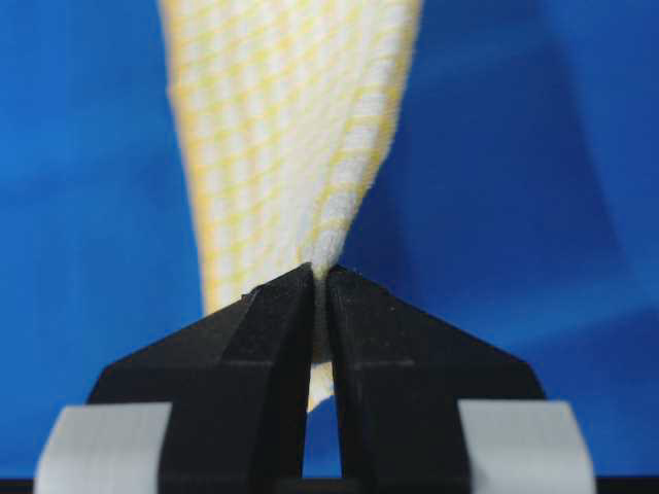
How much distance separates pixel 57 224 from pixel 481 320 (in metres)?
0.199

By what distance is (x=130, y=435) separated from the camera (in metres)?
0.077

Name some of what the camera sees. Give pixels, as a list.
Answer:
- towel [289,125]

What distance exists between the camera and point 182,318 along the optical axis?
291 mm

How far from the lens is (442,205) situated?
280mm

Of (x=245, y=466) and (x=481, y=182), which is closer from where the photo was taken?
(x=245, y=466)

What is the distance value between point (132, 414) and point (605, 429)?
215mm

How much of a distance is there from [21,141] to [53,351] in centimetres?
10.8

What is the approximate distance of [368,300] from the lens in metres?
0.119

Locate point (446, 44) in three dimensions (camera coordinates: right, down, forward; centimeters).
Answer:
(5.4, -9.4, 29.7)

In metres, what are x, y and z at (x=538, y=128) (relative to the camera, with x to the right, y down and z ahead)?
(0.089, -0.054, 0.279)

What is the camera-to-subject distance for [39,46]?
343 mm

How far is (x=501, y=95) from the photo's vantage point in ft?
0.936

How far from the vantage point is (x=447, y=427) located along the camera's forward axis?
77mm

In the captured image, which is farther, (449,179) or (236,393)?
(449,179)

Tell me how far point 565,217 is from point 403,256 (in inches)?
2.62

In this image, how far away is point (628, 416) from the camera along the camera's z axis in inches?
9.67

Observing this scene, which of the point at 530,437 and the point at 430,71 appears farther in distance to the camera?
the point at 430,71
